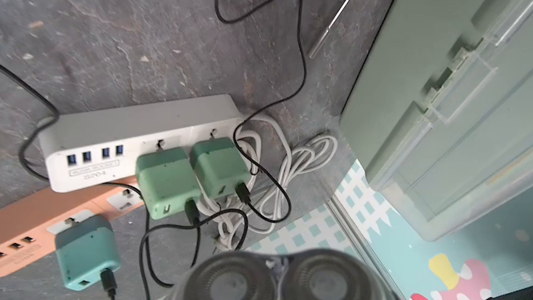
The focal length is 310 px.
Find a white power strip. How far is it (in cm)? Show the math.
Pixel: (94, 145)
Endpoints: (44, 158), (238, 110)
Span in the image = √((238 - 44)² + (158 - 110)²) = 200 px
True span ≈ 15.3 cm
Distance = focal length × true span / span in the image = 310 × 15.3 / 200 = 23.7 cm
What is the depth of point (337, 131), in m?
0.536
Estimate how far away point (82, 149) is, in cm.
21.6
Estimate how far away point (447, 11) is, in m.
0.270
